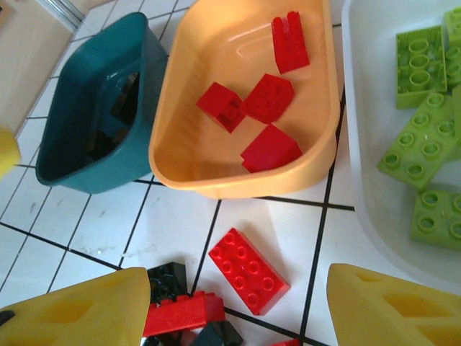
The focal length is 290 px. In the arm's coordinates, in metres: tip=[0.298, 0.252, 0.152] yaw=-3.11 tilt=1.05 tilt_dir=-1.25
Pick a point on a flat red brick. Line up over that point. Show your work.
Flat red brick: pixel (248, 270)
Going straight down, the gripper lands at: (323, 310)
Error right in the image: about -0.045 m
Error up in the image: about 0.027 m
Image right, in the arm's axes = (cos(yaw), sin(yaw)) = (cos(-3.11), sin(-3.11)) = (-1.000, -0.032)
Image up, in the arm's axes = (-sin(yaw), cos(yaw)) = (0.032, -1.000)
Move = error right * image right + error up * image up = -0.045 * (-1.000, -0.032) + 0.027 * (0.032, -1.000) = (0.046, -0.026) m
New position = tip + move = (0.298, 0.252) + (0.046, -0.026) = (0.344, 0.226) m
Length of the move = sqrt(0.046^2 + (-0.026)^2) = 0.053 m
Lined up to begin with (within 0.02 m)? 0.053 >= 0.02, so no
